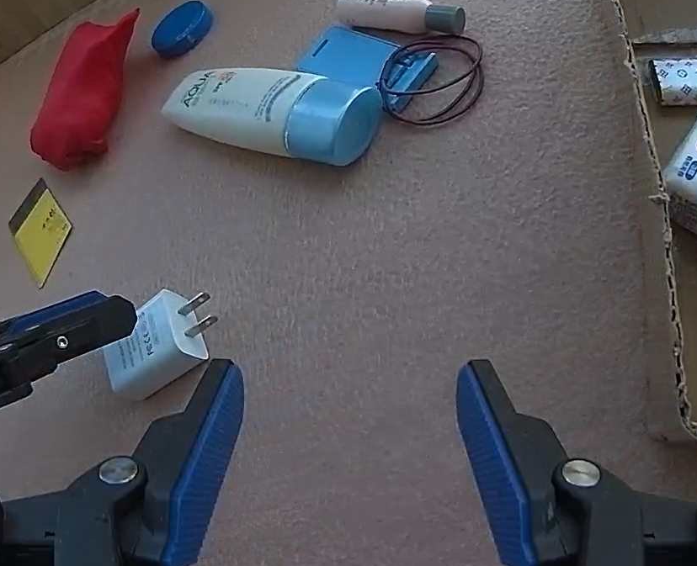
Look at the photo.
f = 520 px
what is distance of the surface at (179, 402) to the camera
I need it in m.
0.227 meters
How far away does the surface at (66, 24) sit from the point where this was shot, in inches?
18.1 inches
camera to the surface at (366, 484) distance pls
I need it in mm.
182 millimeters
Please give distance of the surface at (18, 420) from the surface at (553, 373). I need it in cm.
30.8 centimeters
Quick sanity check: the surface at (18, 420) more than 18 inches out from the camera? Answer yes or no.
no
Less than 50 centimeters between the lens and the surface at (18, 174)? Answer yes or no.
yes
